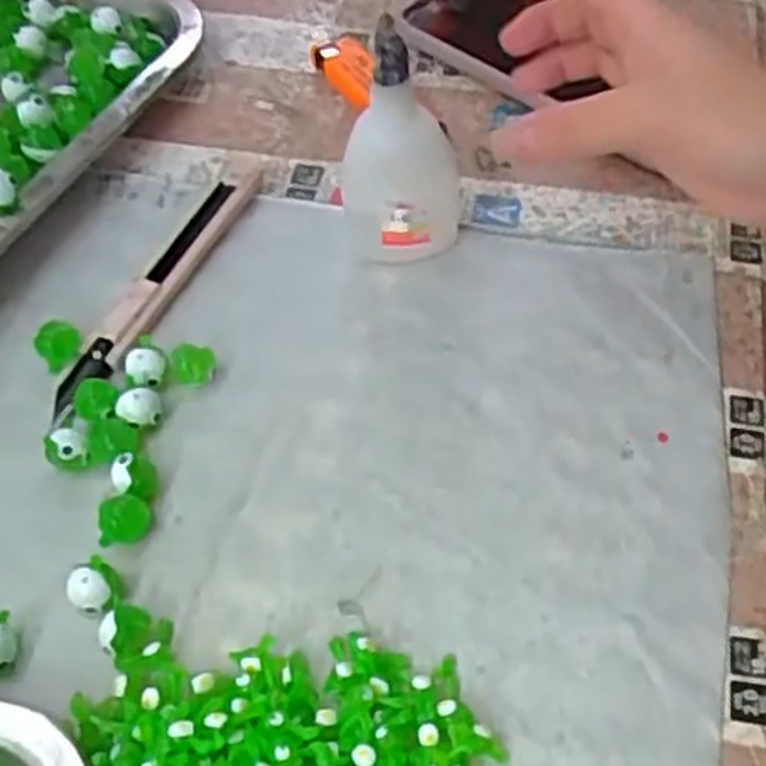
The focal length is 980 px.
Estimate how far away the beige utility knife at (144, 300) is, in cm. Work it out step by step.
Opposite edges: (252, 172), (51, 426)
True size across the line of sight ≈ 12.6 cm
Size in the image = √((252 − 51)² + (426 − 172)²) = 324 px
Depth = focal length × true size ÷ size in the image = 980 × 12.6 ÷ 324 = 38.1 cm
